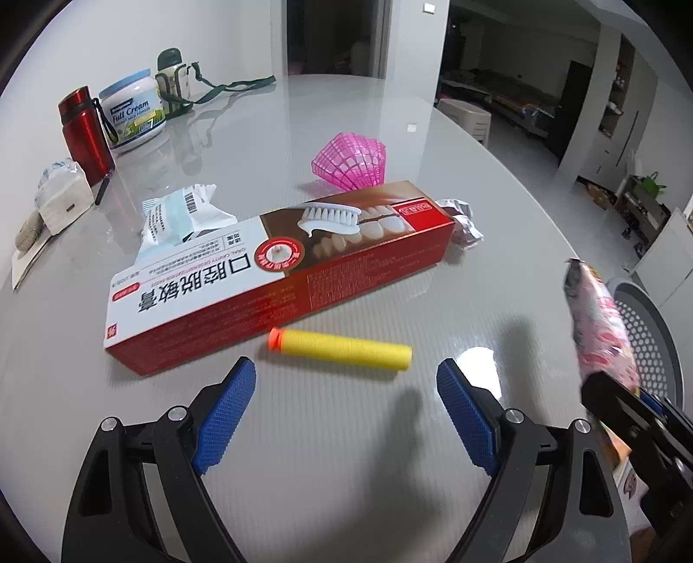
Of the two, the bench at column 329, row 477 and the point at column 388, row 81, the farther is the point at column 388, row 81.
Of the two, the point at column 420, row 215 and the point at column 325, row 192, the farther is the point at column 325, row 192.
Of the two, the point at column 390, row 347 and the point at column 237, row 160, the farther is the point at column 237, row 160.
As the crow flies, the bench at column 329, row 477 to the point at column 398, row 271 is 12 cm.
